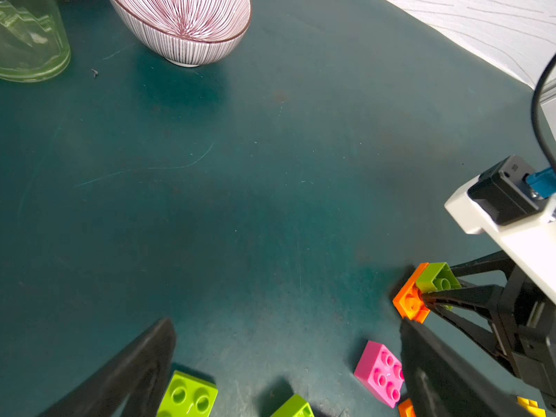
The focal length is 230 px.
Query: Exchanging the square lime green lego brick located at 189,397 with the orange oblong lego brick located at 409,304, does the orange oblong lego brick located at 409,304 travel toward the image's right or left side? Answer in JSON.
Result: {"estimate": "left"}
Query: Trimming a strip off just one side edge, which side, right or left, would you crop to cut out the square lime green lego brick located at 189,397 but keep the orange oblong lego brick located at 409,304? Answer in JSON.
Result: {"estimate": "left"}
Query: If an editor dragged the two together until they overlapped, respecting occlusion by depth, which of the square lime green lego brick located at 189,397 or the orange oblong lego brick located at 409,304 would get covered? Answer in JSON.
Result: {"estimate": "the orange oblong lego brick"}
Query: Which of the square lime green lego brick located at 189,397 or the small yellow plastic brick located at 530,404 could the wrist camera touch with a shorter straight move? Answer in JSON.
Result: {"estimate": "the square lime green lego brick"}
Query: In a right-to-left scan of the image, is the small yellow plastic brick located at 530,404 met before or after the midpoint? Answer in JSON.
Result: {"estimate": "before"}
